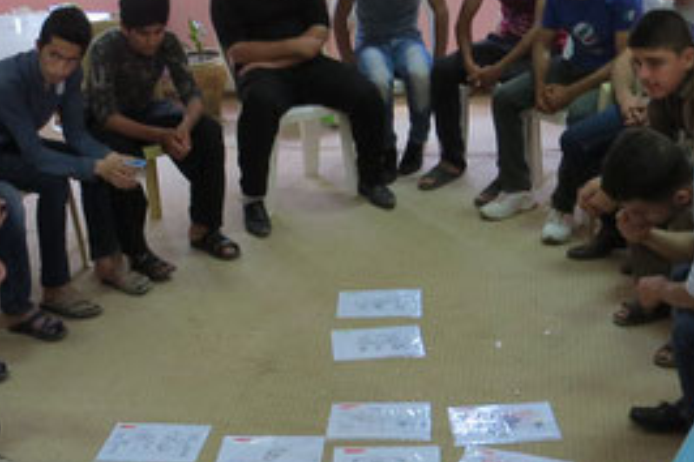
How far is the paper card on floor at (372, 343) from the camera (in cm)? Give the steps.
Edges: (330, 346), (423, 340)
True size ≈ 29.1 cm
Size in pixels = √((423 − 330)² + (346 − 340)²) = 93 px
Focal length ≈ 1180 px
Depth = focal length × true size / size in pixels = 1180 × 29.1 / 93 = 369.2 cm
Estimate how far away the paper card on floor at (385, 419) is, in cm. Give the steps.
Edges: (327, 421), (432, 421)
True size ≈ 28.5 cm
Size in pixels = 432 − 327 = 105 px
Depth = focal length × true size / size in pixels = 1180 × 28.5 / 105 = 320.3 cm
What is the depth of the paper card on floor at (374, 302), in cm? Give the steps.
Edges: (336, 305), (423, 304)
True size ≈ 28.9 cm
Size in pixels = √((423 − 336)² + (305 − 304)²) = 87 px
Depth = focal length × true size / size in pixels = 1180 × 28.9 / 87 = 392.0 cm
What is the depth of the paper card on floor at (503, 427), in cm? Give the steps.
Edges: (448, 427), (557, 422)
True size ≈ 29.1 cm
Size in pixels = √((557 − 448)² + (427 − 422)²) = 109 px
Depth = focal length × true size / size in pixels = 1180 × 29.1 / 109 = 315.0 cm
